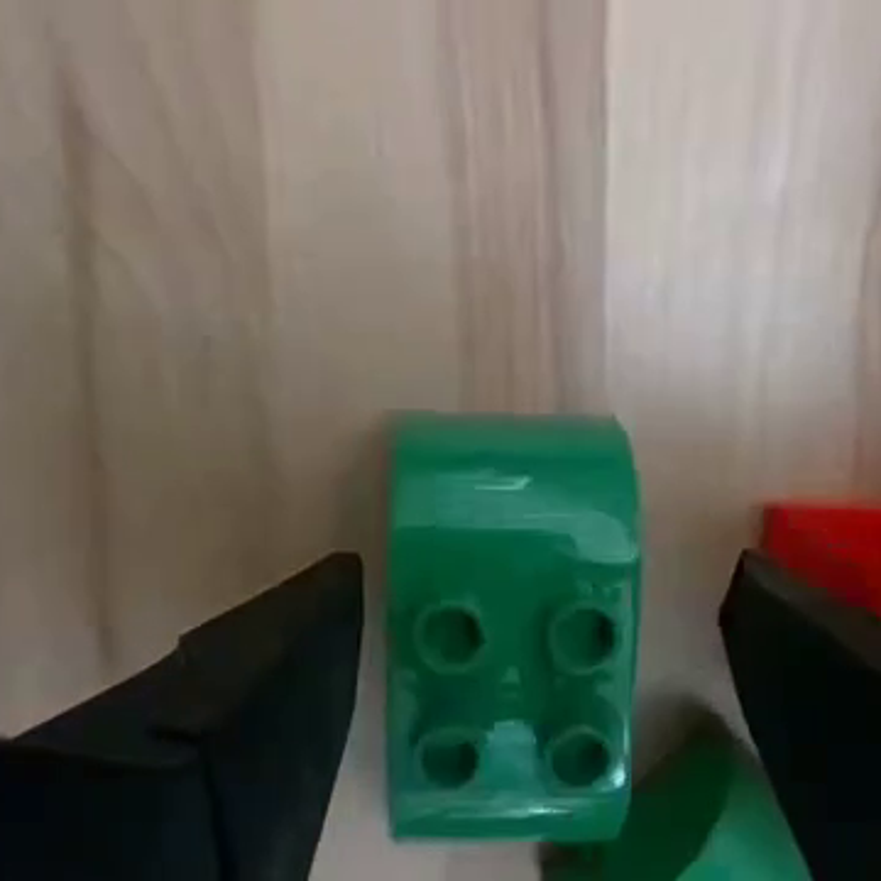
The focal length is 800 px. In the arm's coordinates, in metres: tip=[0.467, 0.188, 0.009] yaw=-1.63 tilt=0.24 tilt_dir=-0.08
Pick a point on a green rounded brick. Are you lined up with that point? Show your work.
Green rounded brick: at (512, 622)
Going straight down, the gripper lands at: (552, 579)
Offset right in the picture ≈ -0.006 m
Offset up in the picture ≈ 0.000 m
Picture right, in the arm's axes = (cos(yaw), sin(yaw)) = (cos(-1.63), sin(-1.63)) = (-0.059, -0.998)
Picture up, in the arm's axes = (-sin(yaw), cos(yaw)) = (0.998, -0.059)
Move = offset right × picture right + offset up × picture up = -0.006 × (-0.059, -0.998) + 0.000 × (0.998, -0.059) = (0.000, 0.006) m
Target = tip + move = (0.467, 0.188) + (0.000, 0.006) = (0.467, 0.194) m
Length of the move = √(0.000² + 0.006²) = 0.006 m
Lined up (within 0.02 m)? 0.006 < 0.02, so yes
